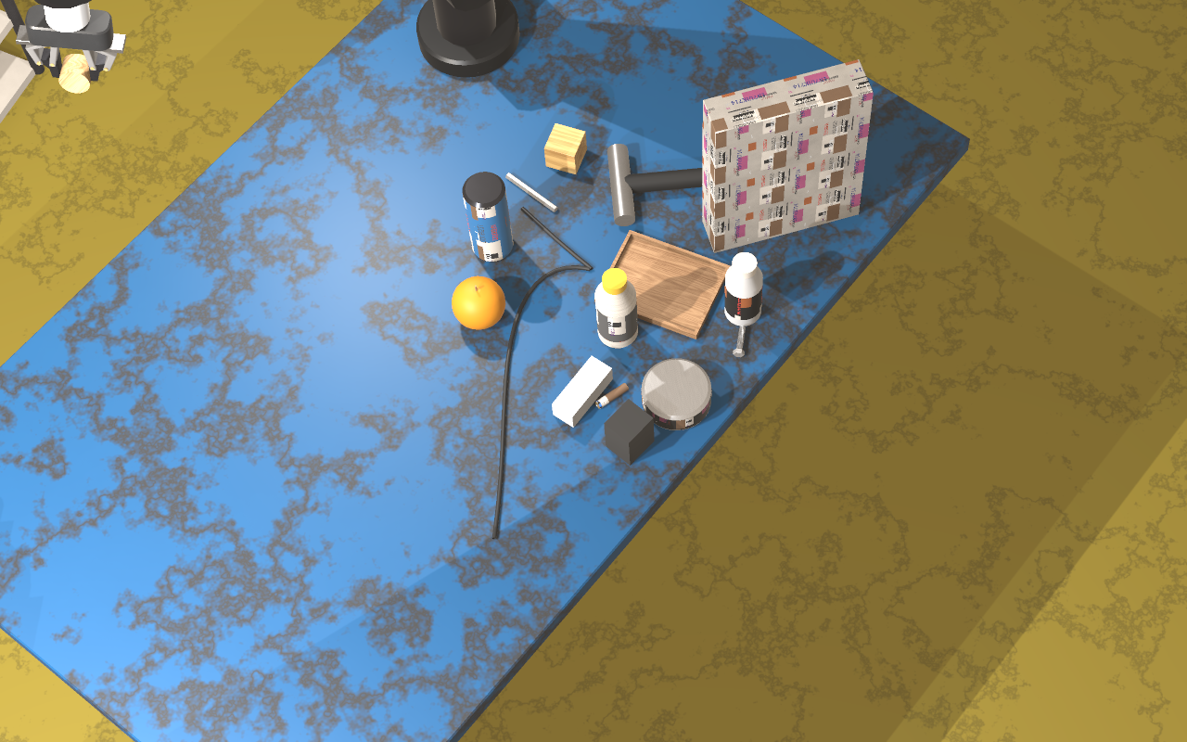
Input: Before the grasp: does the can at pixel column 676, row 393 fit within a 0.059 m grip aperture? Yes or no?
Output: No
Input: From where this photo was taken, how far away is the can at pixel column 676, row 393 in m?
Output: 2.58 m
